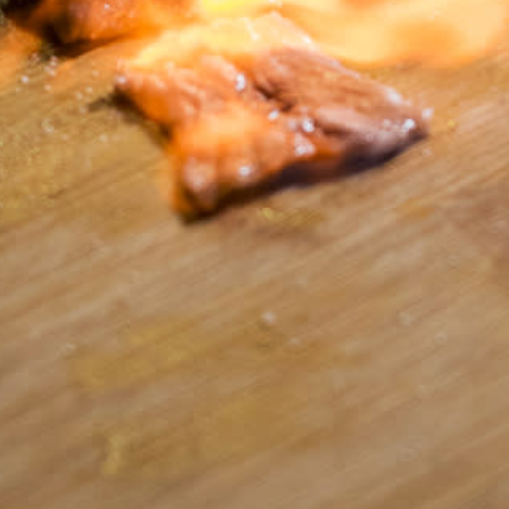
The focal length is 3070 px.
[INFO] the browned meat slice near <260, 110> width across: 1.3 in.
